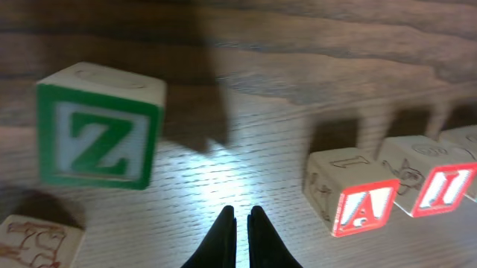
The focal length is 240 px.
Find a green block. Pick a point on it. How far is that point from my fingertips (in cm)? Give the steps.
Where the fingertips would meet: at (237, 219), depth ≈ 9.5 cm
Green block: at (100, 105), depth ≈ 6.2 cm
Ahead = object depth − fingertip depth = 6.2 − 9.5 = -3.3 cm
Right of the fingertips ≈ -3.5 cm
Down from the fingertips ≈ -4.1 cm
Total distance = √(ahead² + right² + down²) = √((-3.3)² + (-3.5)² + (-4.1)²) = 6.3 cm
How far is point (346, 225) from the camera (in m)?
0.110
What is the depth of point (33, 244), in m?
0.094
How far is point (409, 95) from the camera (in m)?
0.125
